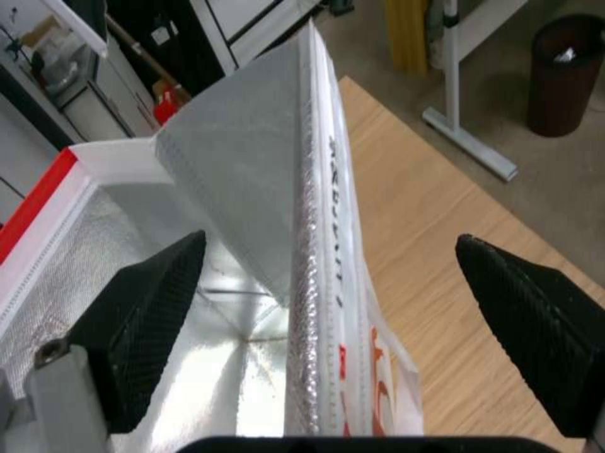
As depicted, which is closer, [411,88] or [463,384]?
[463,384]

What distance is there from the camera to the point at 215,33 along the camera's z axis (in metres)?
2.308

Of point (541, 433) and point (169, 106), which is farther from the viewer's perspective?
point (169, 106)

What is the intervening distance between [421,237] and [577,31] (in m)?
1.200

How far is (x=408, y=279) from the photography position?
371 mm

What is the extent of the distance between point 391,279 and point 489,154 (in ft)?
3.565

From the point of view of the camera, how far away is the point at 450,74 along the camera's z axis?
1197 mm

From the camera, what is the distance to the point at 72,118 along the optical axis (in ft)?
4.426

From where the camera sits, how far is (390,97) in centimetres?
168.9

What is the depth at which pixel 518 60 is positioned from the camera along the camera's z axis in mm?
1427

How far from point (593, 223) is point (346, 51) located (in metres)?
1.593

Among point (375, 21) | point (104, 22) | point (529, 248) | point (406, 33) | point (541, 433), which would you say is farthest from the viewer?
point (375, 21)

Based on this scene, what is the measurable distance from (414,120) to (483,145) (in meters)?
0.370

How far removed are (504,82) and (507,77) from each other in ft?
0.087

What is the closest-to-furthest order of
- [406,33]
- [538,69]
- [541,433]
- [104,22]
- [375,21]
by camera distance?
[541,433] < [104,22] < [538,69] < [406,33] < [375,21]

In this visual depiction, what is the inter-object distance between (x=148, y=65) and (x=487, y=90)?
2.177 metres

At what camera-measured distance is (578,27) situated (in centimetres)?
106.9

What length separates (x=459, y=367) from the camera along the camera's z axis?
12.03 inches

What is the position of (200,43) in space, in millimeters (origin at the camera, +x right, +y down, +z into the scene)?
(-755, -1034, 2263)

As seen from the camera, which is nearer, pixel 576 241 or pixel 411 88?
pixel 576 241

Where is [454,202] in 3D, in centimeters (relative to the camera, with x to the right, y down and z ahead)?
(19.7, -2.5, 39.4)

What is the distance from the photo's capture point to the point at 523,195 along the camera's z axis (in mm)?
1094

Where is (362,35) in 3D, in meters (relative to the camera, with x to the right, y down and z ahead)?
(0.422, -1.014, 2.131)
